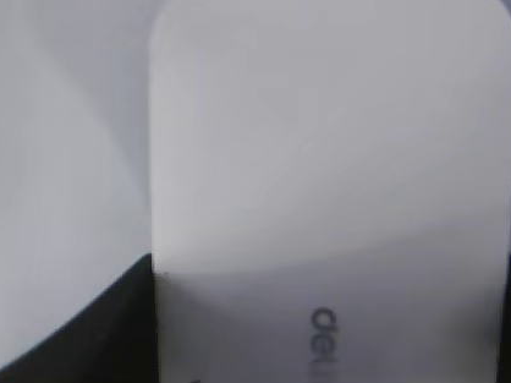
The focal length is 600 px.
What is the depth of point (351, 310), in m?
0.10
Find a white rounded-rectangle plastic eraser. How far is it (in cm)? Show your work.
Location: (334, 105)
Endpoints: (153, 222), (509, 224)
Size in the image = sqrt((509 - 153)**2 + (224 - 222)**2) = 356 px
Actual size ~ 5.9 cm
Depth = focal length * actual size / size in the image = 600 * 5.9 / 356 = 9.9 cm
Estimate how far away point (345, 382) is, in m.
0.10
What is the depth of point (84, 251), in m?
0.16
